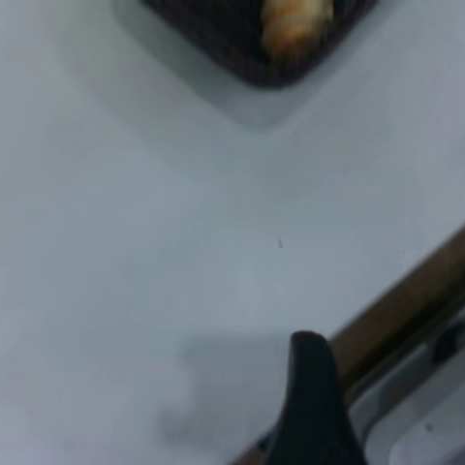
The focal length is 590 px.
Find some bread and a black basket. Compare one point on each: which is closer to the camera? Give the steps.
Bread: pixel (294, 23), depth ≈ 44.8 cm
Black basket: pixel (225, 28), depth ≈ 50.5 cm
Depths: 44.8 < 50.5
Closer to the camera: bread
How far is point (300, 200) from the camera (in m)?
0.51
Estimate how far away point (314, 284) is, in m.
0.50
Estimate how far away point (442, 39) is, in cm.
51.2
